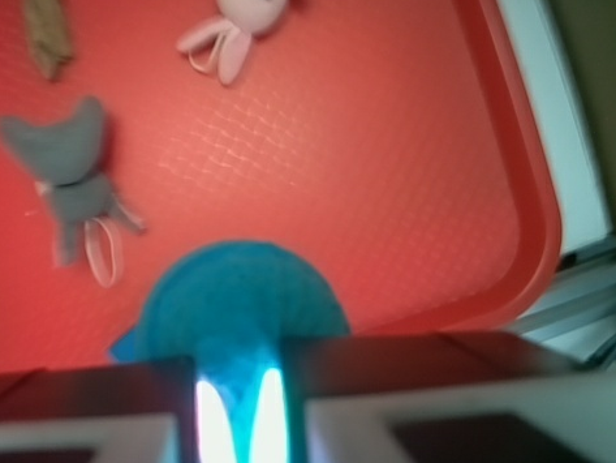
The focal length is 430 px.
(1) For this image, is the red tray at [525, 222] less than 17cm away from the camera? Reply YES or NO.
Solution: NO
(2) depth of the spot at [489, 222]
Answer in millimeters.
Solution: 281mm
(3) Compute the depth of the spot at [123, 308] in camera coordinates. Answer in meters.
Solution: 0.26m
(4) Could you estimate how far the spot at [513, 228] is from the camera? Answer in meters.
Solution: 0.28m
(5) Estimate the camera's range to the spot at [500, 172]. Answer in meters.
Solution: 0.28m
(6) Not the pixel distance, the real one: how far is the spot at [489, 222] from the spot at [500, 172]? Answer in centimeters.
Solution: 3cm
